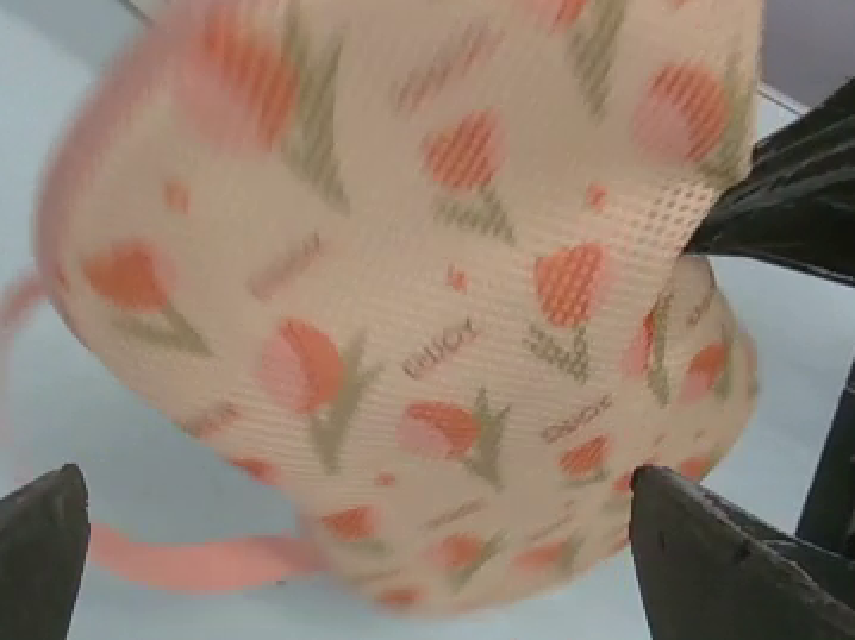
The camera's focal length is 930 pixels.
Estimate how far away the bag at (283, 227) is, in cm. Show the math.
True size: about 15.7 cm
Endpoints: (39, 223), (689, 235)
Apparent size = sqrt((689 - 39)^2 + (235 - 223)^2) = 650 px
Depth = focal length * true size / apparent size = 930 * 15.7 / 650 = 22.5 cm
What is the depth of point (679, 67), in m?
0.199
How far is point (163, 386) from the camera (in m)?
0.244
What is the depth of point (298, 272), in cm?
22.1
